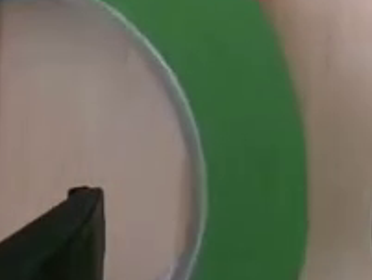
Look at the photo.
the green tape roll at (10,128) observed depth - 13.7 centimetres
more remote of point (117,174) and point (263,28) - Point (117,174)
distance from camera to point (137,265) - 13.7 centimetres
depth to point (12,171) - 13.8 centimetres
farther target (point (267,205), point (78,247)) - Point (267,205)
measured distance the green tape roll at (10,128) to point (137,265) - 4.3 centimetres
camera depth of point (259,174) - 10.9 centimetres
